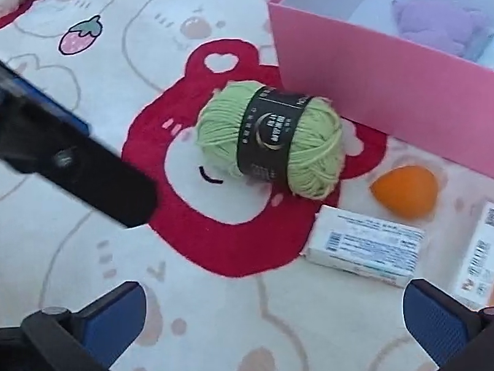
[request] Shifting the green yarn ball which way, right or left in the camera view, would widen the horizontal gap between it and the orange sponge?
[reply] left
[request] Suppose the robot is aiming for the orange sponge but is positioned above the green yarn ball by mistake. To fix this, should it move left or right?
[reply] right
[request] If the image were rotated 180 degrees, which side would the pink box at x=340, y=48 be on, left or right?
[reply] left
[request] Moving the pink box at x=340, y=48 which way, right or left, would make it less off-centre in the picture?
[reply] left
